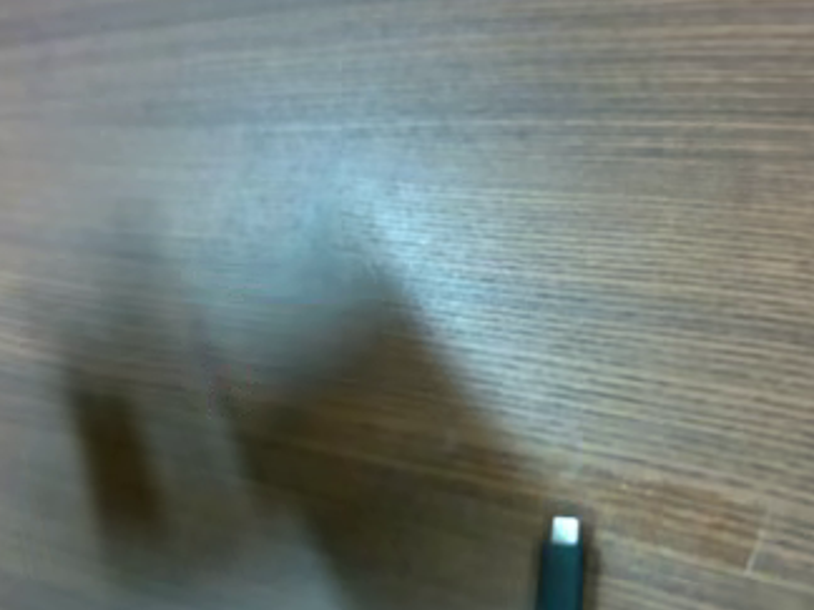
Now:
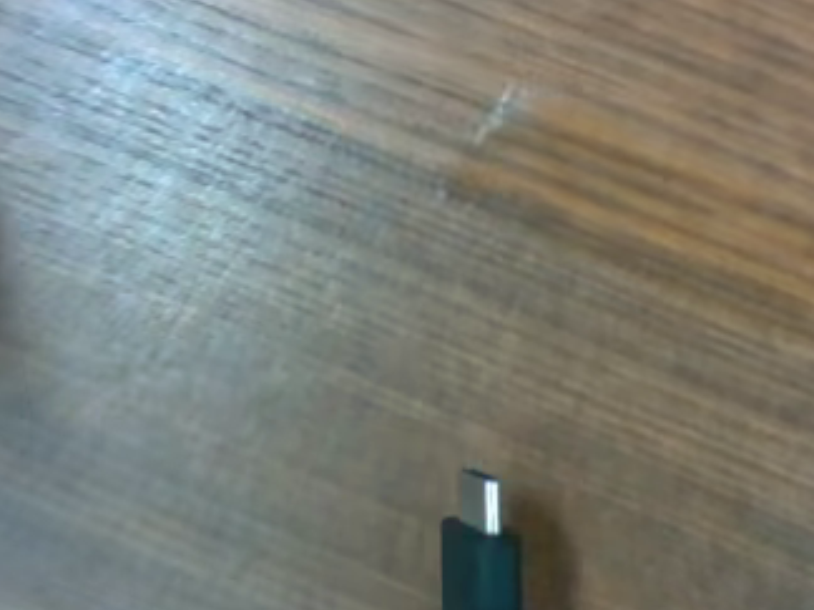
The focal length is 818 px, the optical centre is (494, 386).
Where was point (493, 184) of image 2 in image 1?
[448, 478]
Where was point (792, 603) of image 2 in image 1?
out of view
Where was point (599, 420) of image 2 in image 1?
[509, 584]
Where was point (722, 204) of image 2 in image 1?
[551, 469]
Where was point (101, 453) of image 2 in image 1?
out of view
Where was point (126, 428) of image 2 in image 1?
out of view
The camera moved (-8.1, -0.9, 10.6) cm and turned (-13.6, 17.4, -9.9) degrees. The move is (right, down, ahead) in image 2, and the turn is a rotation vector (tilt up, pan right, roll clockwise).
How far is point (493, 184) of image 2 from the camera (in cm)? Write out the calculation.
Same point in image 1: (448, 478)
Lens distortion: small
Corrected for the turn = (448, 478) rotated by (13.6, -17.4, 9.9) degrees = (187, 249)
Disparity in x = 187 - 493 = -306 px
Pixels from centre = 187 - 494 = -307 px
Depth = (focal length × move right - pixels from centre × move ahead) / disparity = (818 × (-8.1) - (-307) × 10.6) / (-306) = (-6625.8 - (-3254.2)) / (-306) = -3371.6 / (-306) = 11.0 cm
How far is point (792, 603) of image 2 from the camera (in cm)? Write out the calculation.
Same point in image 1: out of view, so can't triangulate
Depth ≈ 10.7 cm
